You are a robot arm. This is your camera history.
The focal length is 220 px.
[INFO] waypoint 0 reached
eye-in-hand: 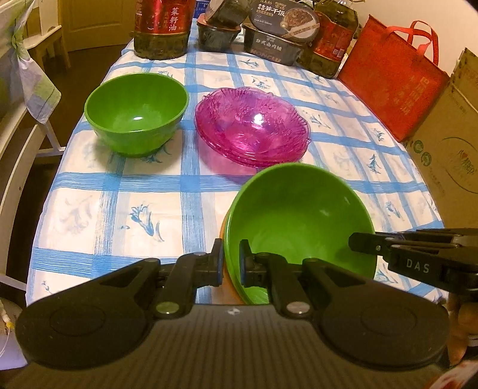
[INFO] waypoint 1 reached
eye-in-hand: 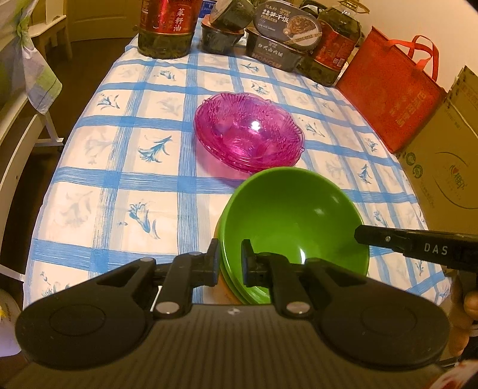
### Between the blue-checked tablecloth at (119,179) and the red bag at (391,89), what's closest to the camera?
blue-checked tablecloth

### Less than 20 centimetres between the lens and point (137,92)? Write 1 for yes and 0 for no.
0

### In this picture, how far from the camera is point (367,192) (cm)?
42.0

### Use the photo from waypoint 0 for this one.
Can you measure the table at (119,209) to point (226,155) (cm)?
15.6

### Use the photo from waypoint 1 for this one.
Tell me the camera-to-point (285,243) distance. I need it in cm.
22.8

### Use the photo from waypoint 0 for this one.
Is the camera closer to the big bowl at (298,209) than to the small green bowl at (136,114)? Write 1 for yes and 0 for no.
1

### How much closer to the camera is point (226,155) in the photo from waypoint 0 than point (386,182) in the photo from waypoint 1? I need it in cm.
17.7

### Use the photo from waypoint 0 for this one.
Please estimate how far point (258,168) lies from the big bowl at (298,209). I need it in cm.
12.8

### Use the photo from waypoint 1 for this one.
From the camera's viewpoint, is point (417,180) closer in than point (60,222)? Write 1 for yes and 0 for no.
0

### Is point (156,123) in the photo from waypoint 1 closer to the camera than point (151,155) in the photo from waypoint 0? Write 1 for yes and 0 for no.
0

